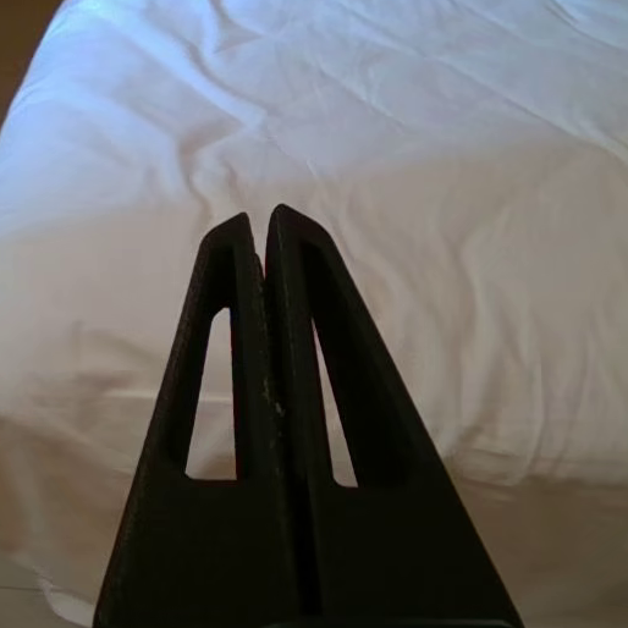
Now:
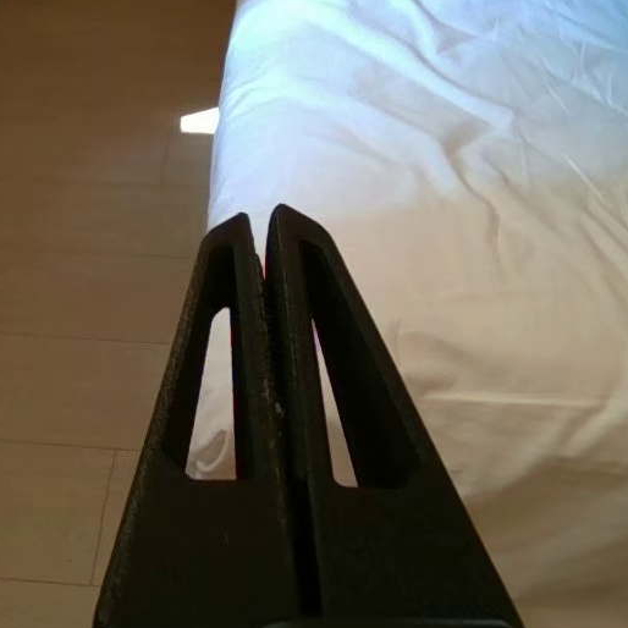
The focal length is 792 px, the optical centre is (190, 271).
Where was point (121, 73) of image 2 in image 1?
hidden
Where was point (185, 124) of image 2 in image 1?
hidden
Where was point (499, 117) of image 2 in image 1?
[251, 117]
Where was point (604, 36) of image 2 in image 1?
[389, 35]
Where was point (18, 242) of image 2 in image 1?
out of view
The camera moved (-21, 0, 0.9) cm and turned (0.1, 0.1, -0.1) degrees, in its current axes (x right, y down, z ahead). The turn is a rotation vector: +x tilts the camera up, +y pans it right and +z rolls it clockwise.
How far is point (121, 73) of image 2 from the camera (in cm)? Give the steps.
Match in image 1: hidden, so can't triangulate
Depth by eye ≈ 183.0 cm
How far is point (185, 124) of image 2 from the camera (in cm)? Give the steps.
Match in image 1: hidden, so can't triangulate
Depth by eye ≈ 168.3 cm
